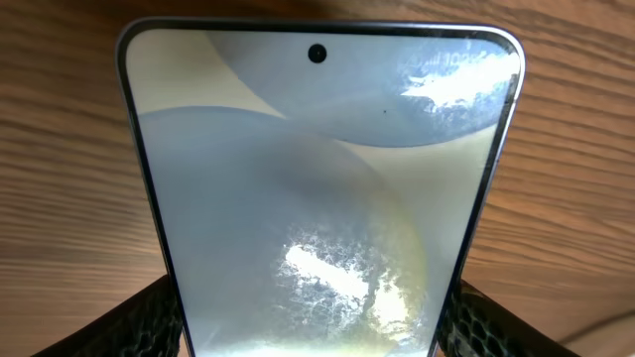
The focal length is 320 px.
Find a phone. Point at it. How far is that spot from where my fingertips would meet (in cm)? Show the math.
Where the fingertips would meet: at (314, 293), depth ≈ 9.5 cm
Phone: at (320, 127), depth ≈ 6.2 cm
Forward = object depth − fingertip depth = 6.2 − 9.5 = -3.3 cm
Right of the fingertips ≈ 0.1 cm
Down from the fingertips ≈ -4.4 cm
Straight-line distance = √(forward² + right² + down²) = √((-3.3)² + 0.1² + (-4.4)²) = 5.5 cm
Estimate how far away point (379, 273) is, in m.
0.081
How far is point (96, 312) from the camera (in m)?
0.169
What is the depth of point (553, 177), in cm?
18.3
